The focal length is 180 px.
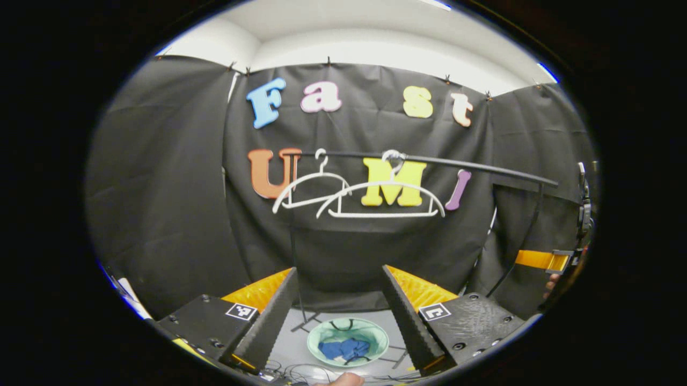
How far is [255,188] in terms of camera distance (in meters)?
0.818

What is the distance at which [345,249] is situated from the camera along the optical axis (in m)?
0.927

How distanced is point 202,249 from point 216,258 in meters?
0.108

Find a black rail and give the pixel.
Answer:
(472, 167)

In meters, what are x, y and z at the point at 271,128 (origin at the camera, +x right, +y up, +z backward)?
(-0.365, 0.395, -0.764)

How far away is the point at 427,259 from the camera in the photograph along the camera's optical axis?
0.922 m

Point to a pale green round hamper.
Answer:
(348,341)

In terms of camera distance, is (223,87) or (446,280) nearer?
(223,87)

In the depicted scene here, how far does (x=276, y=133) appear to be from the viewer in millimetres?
771

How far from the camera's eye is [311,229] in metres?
0.899

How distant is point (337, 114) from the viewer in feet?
2.472

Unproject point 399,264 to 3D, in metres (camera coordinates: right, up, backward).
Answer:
(0.350, -0.469, -0.943)

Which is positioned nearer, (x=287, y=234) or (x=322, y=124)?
(x=322, y=124)

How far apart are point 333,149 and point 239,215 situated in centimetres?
67.4

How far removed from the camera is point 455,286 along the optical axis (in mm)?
918

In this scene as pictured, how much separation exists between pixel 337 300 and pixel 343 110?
1.355 metres

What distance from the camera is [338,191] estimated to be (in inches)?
32.76

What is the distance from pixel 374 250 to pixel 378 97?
0.948m
